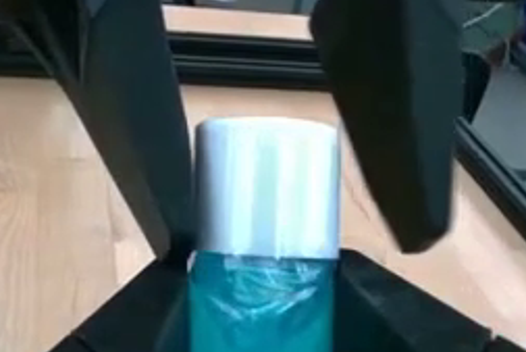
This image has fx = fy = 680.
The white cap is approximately 2.1 centimeters in width.
